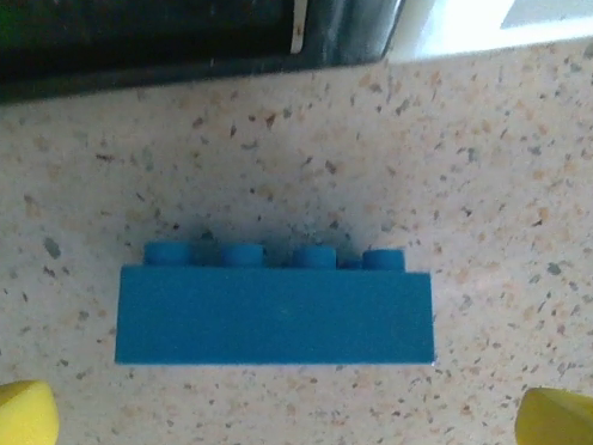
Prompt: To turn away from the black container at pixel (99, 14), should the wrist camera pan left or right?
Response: right

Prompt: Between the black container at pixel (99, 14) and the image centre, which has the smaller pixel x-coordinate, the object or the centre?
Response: the object

